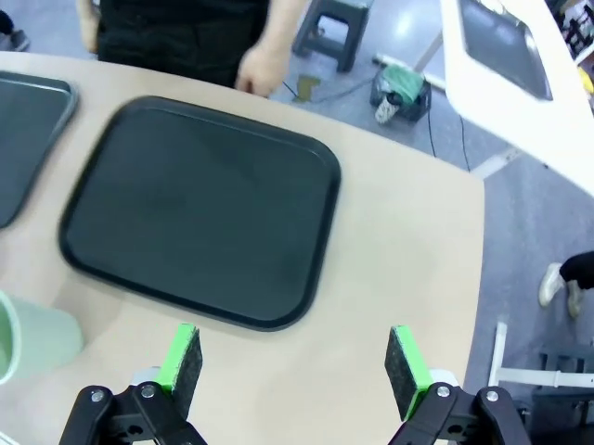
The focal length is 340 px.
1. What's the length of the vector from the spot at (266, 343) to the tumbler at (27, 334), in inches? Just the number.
10.5
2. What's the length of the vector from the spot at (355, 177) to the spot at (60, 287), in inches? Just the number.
17.0
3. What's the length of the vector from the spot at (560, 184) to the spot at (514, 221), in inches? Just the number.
25.2
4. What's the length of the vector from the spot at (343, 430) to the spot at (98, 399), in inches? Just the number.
14.8
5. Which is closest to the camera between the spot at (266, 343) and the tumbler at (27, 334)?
tumbler at (27, 334)
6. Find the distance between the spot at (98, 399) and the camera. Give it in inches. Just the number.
3.0
